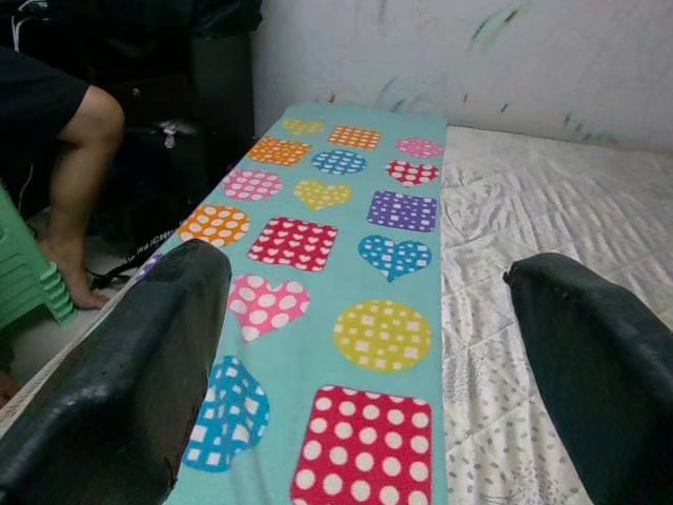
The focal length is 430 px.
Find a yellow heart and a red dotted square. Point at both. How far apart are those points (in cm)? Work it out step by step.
Yellow heart: pixel (317, 195), depth ~ 91.5 cm
Red dotted square: pixel (365, 452), depth ~ 45.8 cm
Offset across the image ~ 34.2 cm
Depth offset = 91.5 - 45.8 = 45.7 cm
Distance = sqrt(offset across the image**2 + depth offset**2) = sqrt(34.2**2 + 45.7**2) = 57.1 cm
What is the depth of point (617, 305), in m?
0.072
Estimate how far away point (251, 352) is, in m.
0.562
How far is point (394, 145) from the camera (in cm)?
115.8
